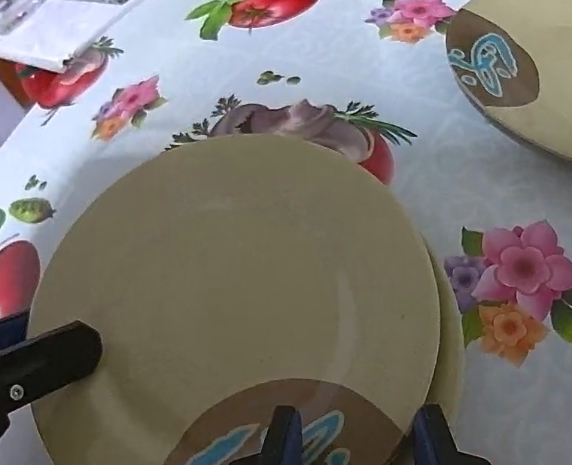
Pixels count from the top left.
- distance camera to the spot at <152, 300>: 164 mm
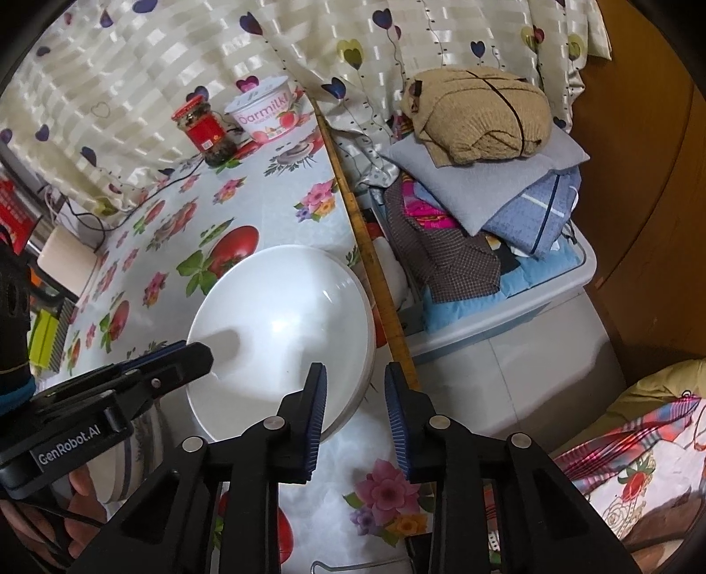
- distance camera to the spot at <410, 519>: 114 mm
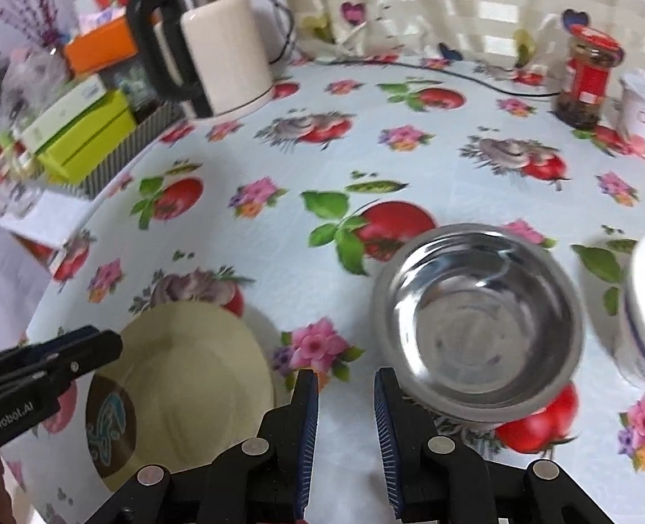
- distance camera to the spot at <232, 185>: 355 mm
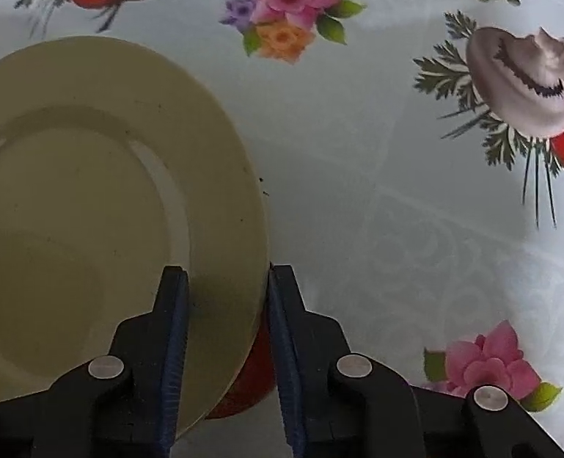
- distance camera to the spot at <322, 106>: 170 mm
